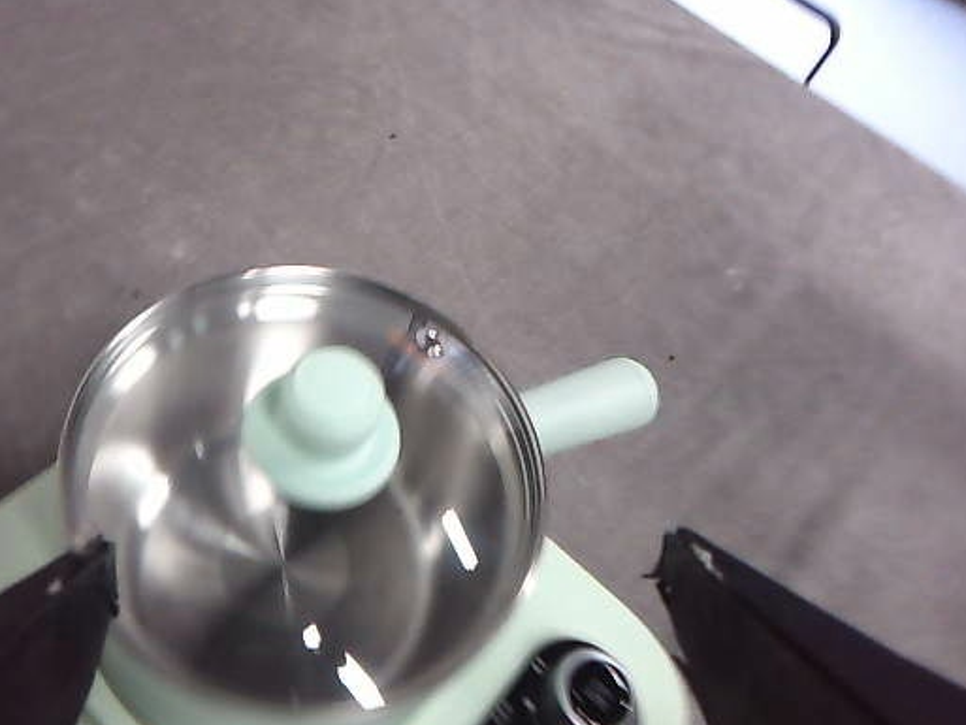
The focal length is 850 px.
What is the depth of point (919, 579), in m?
0.477
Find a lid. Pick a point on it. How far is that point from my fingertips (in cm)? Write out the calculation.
Where the fingertips would meet: at (397, 560), depth ≈ 12.3 cm
Lid: at (305, 477), depth ≈ 25.4 cm
Ahead = object depth - fingertip depth = 25.4 - 12.3 = 13.1 cm
Right of the fingertips ≈ -2.6 cm
Down from the fingertips ≈ 0.7 cm
Distance = √(ahead² + right² + down²) = √(13.1² + (-2.6)² + 0.7²) = 13.4 cm
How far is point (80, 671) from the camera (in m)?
0.110
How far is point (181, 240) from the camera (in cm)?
50.7
